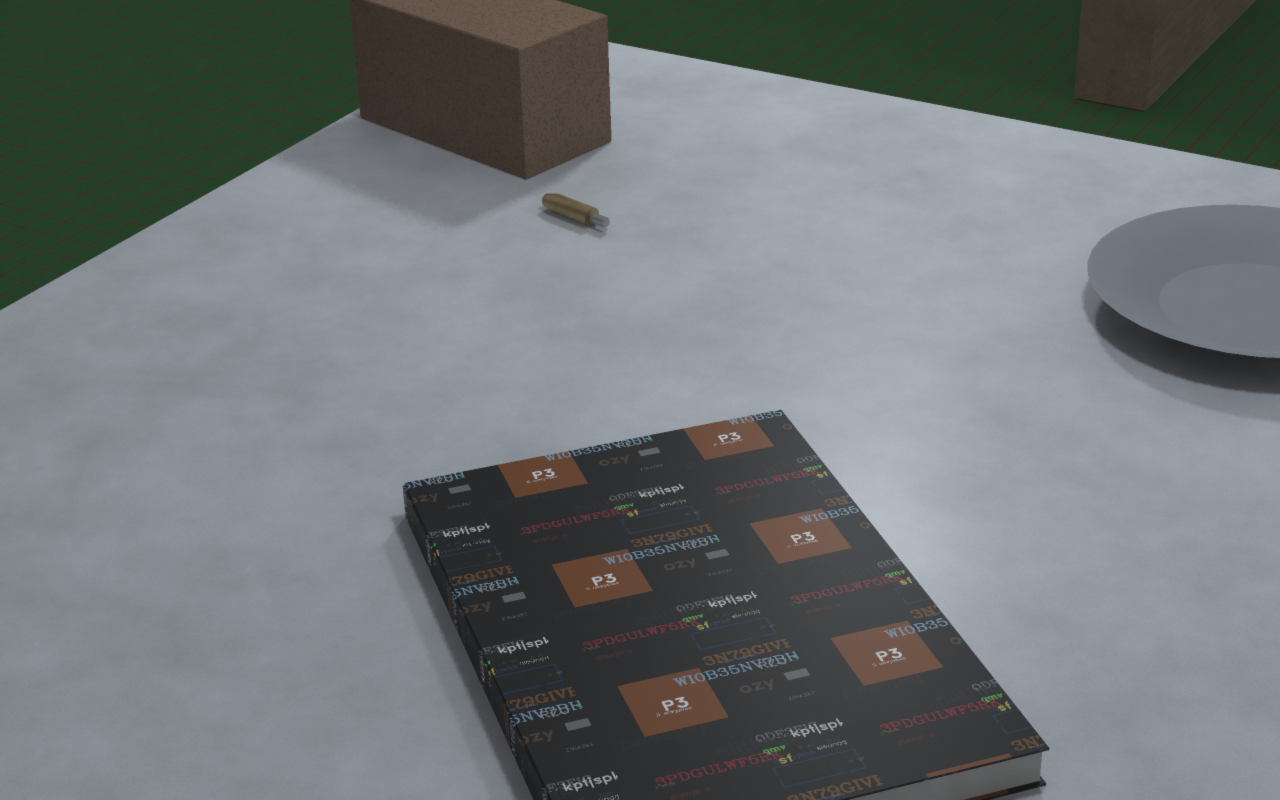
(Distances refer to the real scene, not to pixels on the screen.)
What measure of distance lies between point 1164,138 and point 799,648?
236.5 centimetres

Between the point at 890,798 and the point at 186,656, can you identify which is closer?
the point at 890,798

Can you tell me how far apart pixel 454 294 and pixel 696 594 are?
0.308 meters

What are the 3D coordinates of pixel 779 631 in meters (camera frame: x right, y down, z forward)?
(0.051, 0.085, 0.809)

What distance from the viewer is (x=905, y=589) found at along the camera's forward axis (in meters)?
0.830

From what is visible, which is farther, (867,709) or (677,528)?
(677,528)

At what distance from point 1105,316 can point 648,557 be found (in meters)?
0.312

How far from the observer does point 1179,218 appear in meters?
1.101

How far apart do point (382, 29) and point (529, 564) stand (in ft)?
1.596

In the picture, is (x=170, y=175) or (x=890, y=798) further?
(x=170, y=175)

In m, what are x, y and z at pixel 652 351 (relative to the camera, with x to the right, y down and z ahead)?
(0.006, -0.023, 1.032)

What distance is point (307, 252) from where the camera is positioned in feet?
3.719

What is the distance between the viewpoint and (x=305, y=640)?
0.839m

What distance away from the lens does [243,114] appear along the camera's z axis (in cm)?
318.6

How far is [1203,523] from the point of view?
0.893 m

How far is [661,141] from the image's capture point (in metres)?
1.247

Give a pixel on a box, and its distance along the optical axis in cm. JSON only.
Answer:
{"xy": [486, 77], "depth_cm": 119.4}

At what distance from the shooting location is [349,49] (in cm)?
340.3
